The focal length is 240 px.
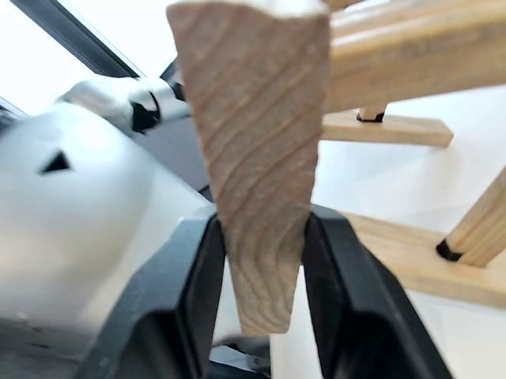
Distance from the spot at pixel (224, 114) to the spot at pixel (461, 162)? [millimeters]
308 mm
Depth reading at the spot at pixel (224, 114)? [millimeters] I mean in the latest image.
64 mm
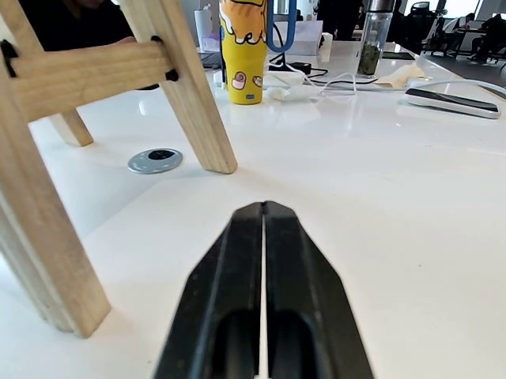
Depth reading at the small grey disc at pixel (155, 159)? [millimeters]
278 mm
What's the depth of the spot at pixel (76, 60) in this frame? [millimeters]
124 mm
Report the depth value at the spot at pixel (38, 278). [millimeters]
105 mm
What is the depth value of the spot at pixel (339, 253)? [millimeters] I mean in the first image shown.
64 mm
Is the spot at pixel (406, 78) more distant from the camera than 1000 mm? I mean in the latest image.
no
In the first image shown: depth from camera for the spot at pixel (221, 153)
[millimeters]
68 mm
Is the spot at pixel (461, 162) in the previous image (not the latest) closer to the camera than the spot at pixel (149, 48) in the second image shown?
no
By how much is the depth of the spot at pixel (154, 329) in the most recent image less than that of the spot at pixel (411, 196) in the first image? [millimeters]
156 mm
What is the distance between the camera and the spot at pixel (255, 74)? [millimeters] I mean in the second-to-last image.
58 mm
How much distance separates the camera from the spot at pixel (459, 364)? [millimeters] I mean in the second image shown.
112 mm
